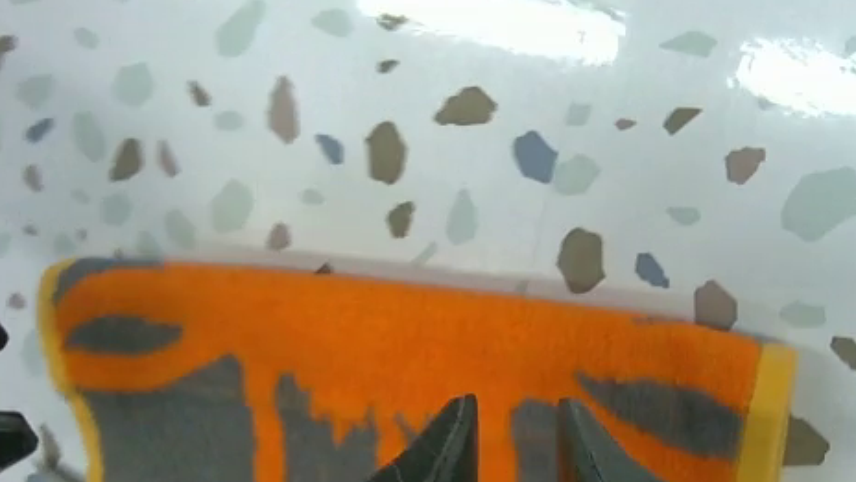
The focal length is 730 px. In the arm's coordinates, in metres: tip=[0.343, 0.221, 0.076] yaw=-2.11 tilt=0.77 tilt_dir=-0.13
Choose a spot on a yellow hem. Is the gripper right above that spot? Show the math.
Yellow hem: pixel (762, 445)
Spot straight below the gripper: (595, 355)
Error right in the picture ≈ 0.046 m
Error up in the picture ≈ -0.017 m
Picture right, in the arm's axes = (cos(yaw), sin(yaw)) = (cos(-2.11), sin(-2.11)) = (-0.513, -0.858)
Picture up, in the arm's axes = (-sin(yaw), cos(yaw)) = (0.858, -0.513)
Move = error right · picture right + error up · picture up = 0.046 · (-0.513, -0.858) + (-0.017) · (0.858, -0.513) = (-0.038, -0.031) m
Target = tip + move = (0.343, 0.221) + (-0.038, -0.031) = (0.305, 0.190) m
Length of the move = √((-0.038)² + (-0.031)²) = 0.049 m
Lined up (within 0.02 m)? 0.049 ≥ 0.02, so no
